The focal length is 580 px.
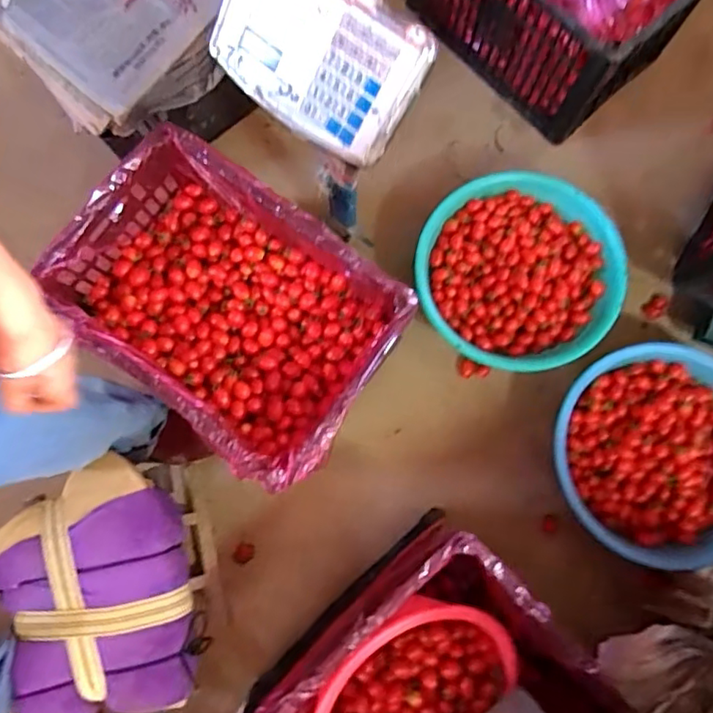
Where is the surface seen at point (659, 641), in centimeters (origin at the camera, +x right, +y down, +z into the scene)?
(46.8, 43.9, 94.3)

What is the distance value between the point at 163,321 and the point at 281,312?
0.199 m

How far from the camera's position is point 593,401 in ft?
3.575

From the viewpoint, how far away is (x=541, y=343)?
111.3cm

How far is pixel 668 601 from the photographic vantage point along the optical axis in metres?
1.042

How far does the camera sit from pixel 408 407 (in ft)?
3.999

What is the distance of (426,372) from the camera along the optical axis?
3.974 feet

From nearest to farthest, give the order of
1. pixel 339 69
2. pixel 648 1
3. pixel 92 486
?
pixel 339 69, pixel 92 486, pixel 648 1

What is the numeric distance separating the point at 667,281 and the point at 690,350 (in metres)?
0.212

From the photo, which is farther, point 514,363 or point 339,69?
point 514,363

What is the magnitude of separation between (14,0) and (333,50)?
0.761 metres

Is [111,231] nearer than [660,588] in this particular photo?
Yes

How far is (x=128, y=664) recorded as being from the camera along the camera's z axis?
0.906m

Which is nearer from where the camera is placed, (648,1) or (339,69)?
(339,69)

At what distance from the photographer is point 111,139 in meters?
1.053

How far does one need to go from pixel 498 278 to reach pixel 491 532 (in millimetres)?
494

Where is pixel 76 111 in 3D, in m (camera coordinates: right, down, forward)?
(-0.508, -0.447, 1.010)

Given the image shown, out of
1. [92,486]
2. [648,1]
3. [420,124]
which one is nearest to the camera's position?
[92,486]

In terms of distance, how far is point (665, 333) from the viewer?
1.188m

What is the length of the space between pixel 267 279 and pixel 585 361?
62.7 cm

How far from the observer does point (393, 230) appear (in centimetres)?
131.1

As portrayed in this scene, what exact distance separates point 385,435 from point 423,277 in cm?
33.6

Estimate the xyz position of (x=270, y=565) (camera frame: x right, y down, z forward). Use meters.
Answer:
(-0.169, 0.403, 1.152)
